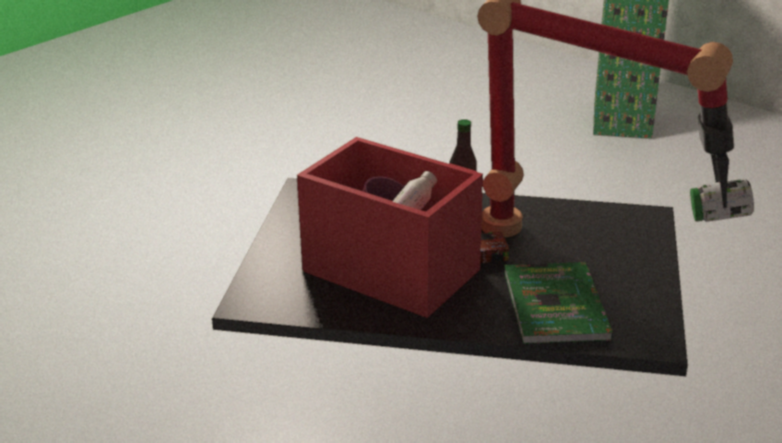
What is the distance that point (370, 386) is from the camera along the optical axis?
291.0 cm

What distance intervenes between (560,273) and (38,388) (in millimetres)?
1496

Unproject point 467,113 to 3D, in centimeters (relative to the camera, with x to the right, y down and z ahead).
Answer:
(30.1, -42.9, 437.8)

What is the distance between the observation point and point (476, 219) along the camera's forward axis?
2157 millimetres

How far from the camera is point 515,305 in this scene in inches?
82.62

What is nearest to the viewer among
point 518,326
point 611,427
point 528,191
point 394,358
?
point 518,326

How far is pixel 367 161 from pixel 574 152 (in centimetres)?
195.1

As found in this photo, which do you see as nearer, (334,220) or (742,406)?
(334,220)

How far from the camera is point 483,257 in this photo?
2.25m

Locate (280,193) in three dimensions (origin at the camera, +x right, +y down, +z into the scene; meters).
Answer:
(-0.251, -0.064, 2.521)

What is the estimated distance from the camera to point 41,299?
3272 millimetres

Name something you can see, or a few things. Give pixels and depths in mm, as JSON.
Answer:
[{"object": "book", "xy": [557, 303], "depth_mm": 2103}]

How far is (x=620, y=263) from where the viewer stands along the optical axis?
7.394 feet

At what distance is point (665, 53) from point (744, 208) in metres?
0.34

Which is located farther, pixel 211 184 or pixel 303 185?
pixel 211 184

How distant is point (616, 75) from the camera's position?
4.06m

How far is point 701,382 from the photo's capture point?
2913mm

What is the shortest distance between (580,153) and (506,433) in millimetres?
1583
